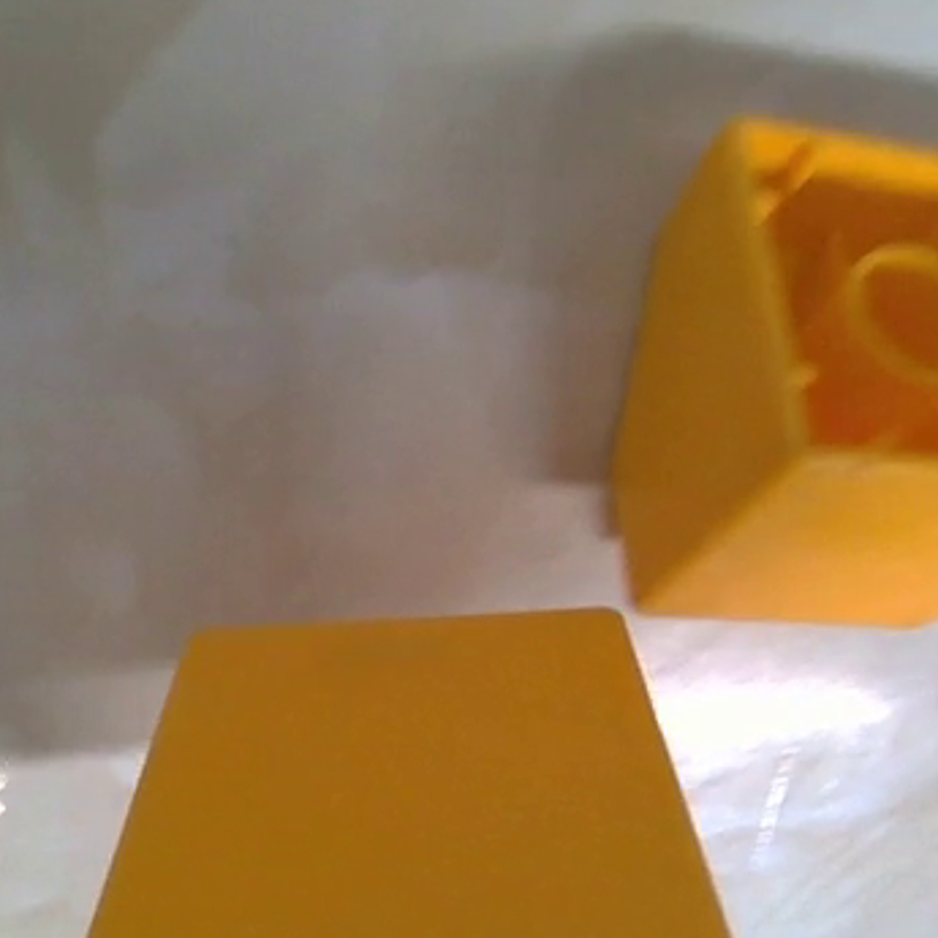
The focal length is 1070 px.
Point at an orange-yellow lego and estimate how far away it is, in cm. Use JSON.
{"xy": [879, 417], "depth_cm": 8.1}
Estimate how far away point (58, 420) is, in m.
0.09
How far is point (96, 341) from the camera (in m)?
0.09
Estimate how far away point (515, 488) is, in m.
0.10
